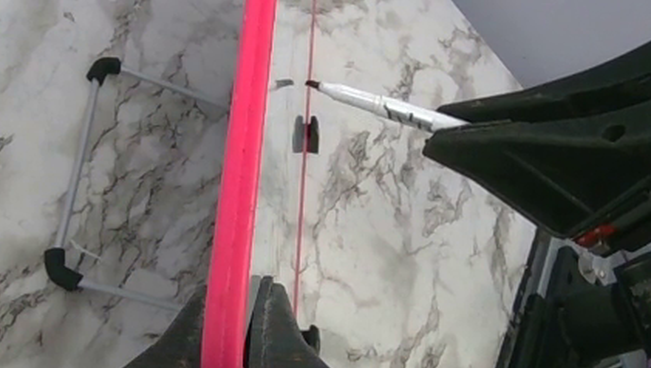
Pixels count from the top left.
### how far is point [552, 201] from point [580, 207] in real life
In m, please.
0.012 m

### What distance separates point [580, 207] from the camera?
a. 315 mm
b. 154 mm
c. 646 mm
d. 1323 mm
a. 315 mm

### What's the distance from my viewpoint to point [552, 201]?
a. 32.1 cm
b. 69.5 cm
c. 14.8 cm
a. 32.1 cm

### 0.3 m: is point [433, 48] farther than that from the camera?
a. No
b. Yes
b. Yes

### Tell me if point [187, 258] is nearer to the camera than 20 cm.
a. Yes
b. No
b. No

